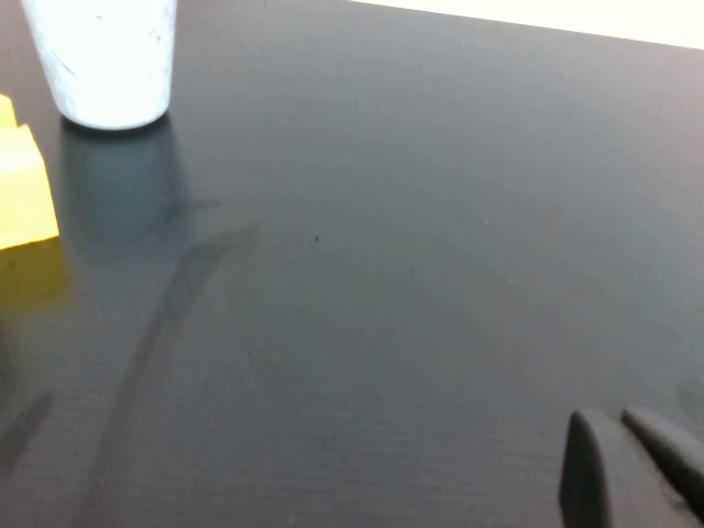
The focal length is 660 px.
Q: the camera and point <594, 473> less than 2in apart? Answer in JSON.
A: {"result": false}
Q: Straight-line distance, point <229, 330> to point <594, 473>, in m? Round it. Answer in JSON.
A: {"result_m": 0.19}
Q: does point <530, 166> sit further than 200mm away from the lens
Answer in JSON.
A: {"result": true}
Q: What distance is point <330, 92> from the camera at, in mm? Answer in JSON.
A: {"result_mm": 423}
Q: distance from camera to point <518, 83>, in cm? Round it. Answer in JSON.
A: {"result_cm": 47}
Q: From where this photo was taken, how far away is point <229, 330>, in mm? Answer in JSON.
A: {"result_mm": 258}
